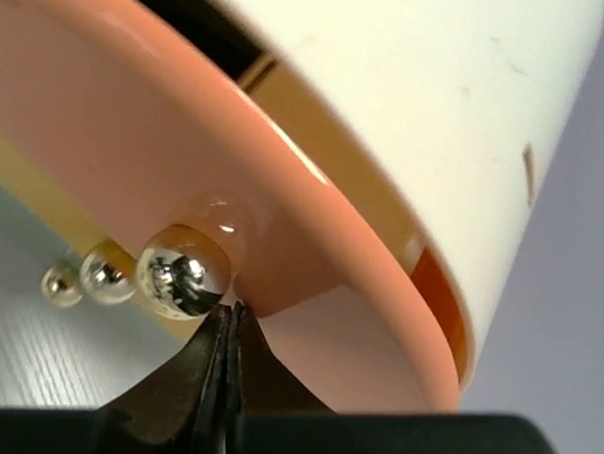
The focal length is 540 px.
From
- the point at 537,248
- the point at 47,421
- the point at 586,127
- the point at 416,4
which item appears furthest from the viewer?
the point at 537,248

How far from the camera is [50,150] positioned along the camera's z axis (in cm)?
13.4

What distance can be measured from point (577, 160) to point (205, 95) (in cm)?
30.8

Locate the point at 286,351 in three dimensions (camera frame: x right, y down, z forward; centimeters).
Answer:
(-0.4, 3.5, 15.0)

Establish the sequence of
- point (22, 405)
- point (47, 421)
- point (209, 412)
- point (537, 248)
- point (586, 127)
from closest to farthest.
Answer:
point (47, 421) → point (209, 412) → point (22, 405) → point (586, 127) → point (537, 248)

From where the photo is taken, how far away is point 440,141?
0.130 metres

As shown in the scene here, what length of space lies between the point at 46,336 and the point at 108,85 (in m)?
0.240

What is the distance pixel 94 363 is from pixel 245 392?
0.257 meters

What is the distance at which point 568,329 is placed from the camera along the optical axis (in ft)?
1.219

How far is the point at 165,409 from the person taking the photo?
76 millimetres

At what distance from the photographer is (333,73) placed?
11.0 cm

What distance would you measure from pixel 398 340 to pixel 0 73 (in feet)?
0.349

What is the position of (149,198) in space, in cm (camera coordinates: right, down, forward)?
(-3.6, -0.7, 12.6)

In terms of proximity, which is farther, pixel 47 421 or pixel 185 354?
pixel 185 354

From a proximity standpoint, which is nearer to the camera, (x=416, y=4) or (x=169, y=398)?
(x=169, y=398)

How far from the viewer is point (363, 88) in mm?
115

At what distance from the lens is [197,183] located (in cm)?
11.1

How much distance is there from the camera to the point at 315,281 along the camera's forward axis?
115 mm

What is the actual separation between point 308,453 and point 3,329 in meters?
0.303

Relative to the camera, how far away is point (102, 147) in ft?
0.394

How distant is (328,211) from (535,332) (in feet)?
1.119

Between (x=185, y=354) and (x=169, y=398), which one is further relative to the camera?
(x=185, y=354)

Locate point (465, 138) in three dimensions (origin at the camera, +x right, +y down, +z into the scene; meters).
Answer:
(0.040, -0.022, 0.138)
